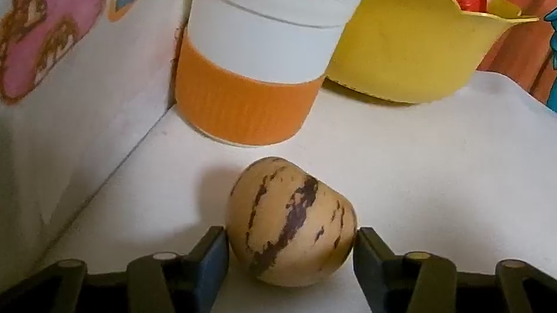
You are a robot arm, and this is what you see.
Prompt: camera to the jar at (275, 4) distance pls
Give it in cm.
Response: It's roughly 17.9 centimeters from the lens.

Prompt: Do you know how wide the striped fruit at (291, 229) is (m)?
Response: Maybe 0.046 meters.

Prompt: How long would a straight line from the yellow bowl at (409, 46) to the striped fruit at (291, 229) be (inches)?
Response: roughly 6.4 inches

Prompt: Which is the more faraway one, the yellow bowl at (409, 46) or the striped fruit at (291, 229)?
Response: The yellow bowl is more distant.

